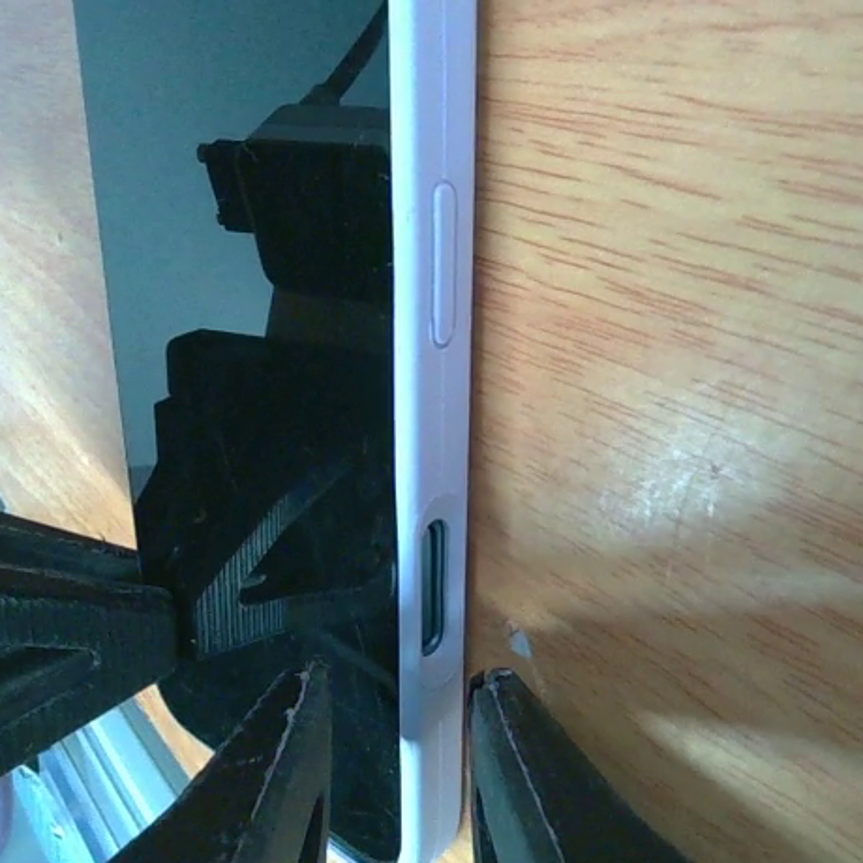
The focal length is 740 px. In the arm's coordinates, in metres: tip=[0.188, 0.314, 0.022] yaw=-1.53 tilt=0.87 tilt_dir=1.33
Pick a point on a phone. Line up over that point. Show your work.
Phone: pixel (284, 145)
Where the gripper would land: (409, 700)
Offset right in the image ≈ -0.022 m
Offset up in the image ≈ 0.070 m
Image right, in the arm's axes = (cos(yaw), sin(yaw)) = (cos(-1.53), sin(-1.53)) = (0.041, -0.999)
Image up, in the arm's axes = (-sin(yaw), cos(yaw)) = (0.999, 0.041)
Move = offset right · image right + offset up · image up = -0.022 · (0.041, -0.999) + 0.070 · (0.999, 0.041) = (0.069, 0.025) m
Goal = tip + move = (0.188, 0.314) + (0.069, 0.025) = (0.257, 0.339) m
Length of the move = √(0.069² + 0.025²) = 0.073 m
Lined up to begin with (within 0.02 m)? 0.073 ≥ 0.02, so no
